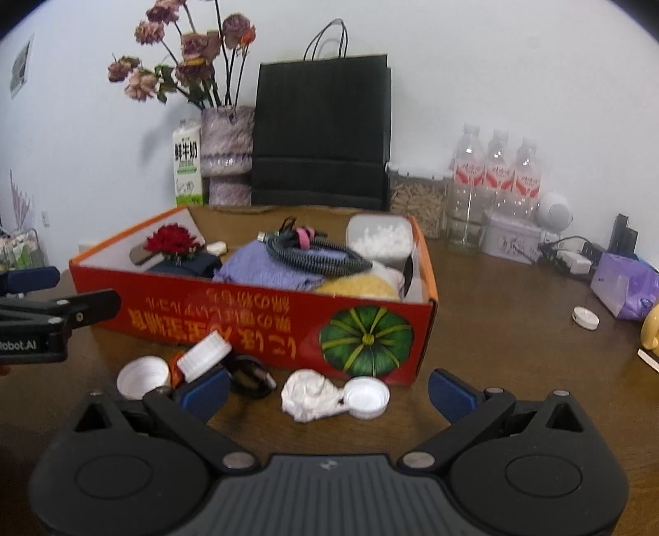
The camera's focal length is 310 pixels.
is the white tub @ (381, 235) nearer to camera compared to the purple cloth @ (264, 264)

no

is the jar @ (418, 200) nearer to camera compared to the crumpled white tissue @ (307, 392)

no

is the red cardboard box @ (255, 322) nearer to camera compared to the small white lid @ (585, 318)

yes

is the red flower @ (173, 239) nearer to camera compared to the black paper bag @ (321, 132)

yes

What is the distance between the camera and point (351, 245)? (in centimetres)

roughly 29.8cm

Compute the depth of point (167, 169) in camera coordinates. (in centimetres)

roughly 72.6cm

